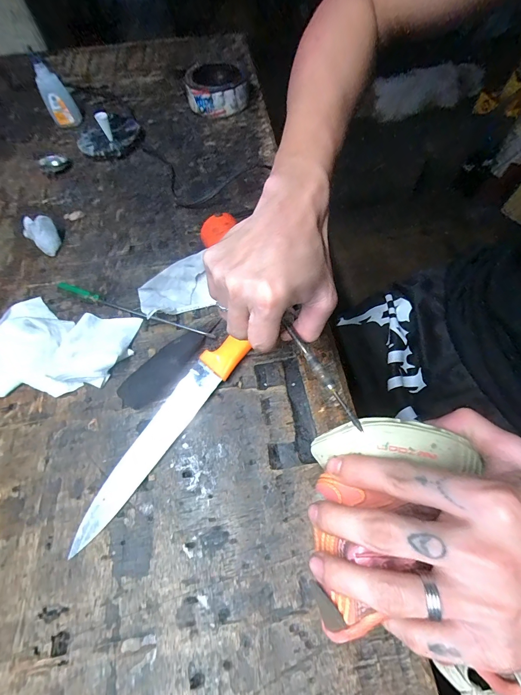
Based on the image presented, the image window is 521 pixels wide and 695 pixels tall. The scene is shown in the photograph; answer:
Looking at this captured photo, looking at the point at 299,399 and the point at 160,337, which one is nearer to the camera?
the point at 299,399

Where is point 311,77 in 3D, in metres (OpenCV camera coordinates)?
(0.043, -0.229, 0.264)

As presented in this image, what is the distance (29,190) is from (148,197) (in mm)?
197

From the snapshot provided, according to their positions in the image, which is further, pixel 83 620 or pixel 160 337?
pixel 160 337

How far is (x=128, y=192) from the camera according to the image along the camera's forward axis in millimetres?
457

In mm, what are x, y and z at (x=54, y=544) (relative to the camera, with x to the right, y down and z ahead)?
(-167, 160, 251)

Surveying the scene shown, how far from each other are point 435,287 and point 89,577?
442 mm

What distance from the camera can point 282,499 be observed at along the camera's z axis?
26.1 centimetres

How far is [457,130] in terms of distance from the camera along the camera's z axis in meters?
0.308

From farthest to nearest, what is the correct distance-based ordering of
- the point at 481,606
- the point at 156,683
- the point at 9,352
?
the point at 9,352
the point at 156,683
the point at 481,606

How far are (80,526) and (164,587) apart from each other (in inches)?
3.38

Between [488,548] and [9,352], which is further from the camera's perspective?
[9,352]

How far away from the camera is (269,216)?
22.8 cm

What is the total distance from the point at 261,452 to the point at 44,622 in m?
0.200

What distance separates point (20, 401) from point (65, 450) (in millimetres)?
75

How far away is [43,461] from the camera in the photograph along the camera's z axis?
28.2 centimetres

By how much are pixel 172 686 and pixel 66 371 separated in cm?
25.9

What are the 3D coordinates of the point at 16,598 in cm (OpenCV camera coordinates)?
(-18.6, 19.1, 23.6)

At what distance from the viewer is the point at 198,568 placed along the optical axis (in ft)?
0.788

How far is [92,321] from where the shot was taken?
13.39 inches

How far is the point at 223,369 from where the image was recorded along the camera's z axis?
307 mm

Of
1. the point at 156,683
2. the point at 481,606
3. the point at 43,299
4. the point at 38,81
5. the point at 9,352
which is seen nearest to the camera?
the point at 481,606

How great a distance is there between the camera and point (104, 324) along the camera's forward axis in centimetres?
34.3
